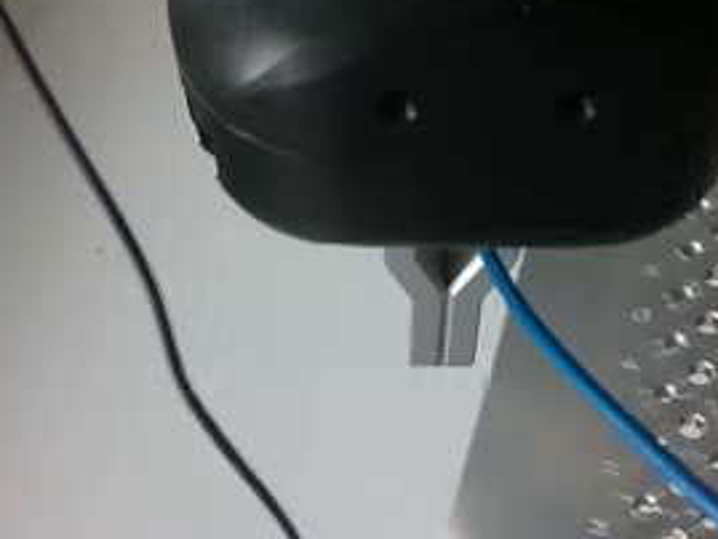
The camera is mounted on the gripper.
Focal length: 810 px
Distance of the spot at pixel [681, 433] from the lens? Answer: About 26.9 cm from the camera.
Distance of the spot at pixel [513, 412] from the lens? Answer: About 29.2 cm from the camera.
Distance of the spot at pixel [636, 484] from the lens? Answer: About 26.5 cm from the camera.
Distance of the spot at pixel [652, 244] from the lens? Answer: About 31.1 cm from the camera.
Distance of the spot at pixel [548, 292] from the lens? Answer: About 31.4 cm from the camera.
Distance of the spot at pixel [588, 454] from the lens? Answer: About 27.5 cm from the camera.
